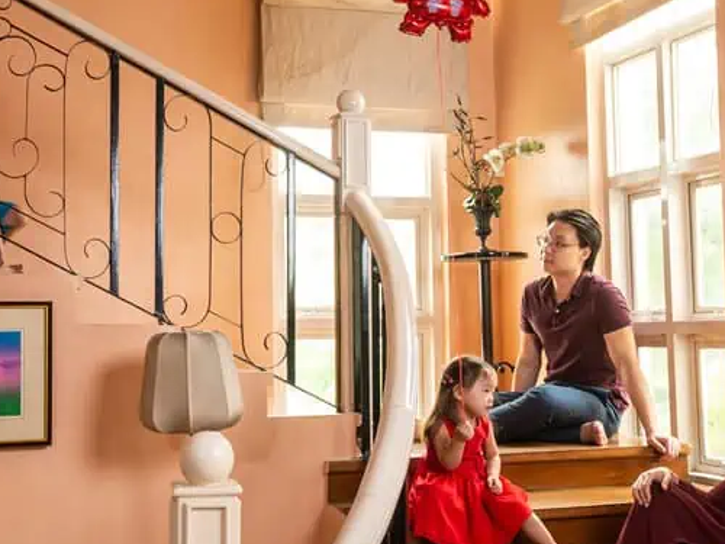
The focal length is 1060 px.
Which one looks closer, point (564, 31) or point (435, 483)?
point (435, 483)

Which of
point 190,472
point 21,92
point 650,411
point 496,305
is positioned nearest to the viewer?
point 190,472

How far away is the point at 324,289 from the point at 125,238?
3.41 ft

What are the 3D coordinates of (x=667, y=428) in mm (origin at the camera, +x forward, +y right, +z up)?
(4341, 1236, -635)

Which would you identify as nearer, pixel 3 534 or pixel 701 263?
pixel 3 534

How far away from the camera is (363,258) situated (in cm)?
318

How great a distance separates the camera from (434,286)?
17.6 feet

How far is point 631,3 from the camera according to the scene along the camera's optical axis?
429 centimetres

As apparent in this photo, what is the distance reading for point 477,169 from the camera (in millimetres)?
5024

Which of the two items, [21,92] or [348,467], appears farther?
[21,92]

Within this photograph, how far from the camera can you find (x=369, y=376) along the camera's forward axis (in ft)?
10.5

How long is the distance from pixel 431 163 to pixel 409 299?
9.12 ft

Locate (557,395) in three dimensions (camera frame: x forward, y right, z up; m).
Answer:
(3.98, 0.73, -0.46)

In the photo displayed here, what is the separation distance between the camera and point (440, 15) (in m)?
3.28

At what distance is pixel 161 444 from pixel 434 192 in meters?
2.66

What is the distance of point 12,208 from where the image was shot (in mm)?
3669

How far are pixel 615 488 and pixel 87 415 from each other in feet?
6.23

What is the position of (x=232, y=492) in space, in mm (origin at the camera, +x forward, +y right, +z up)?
(2711, -333, -564)

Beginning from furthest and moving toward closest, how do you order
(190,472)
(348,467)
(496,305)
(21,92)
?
(496,305) > (21,92) > (348,467) > (190,472)

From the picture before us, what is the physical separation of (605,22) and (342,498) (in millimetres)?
2372

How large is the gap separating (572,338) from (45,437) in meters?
2.04

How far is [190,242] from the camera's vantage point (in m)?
4.77

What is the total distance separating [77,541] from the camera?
3.00m
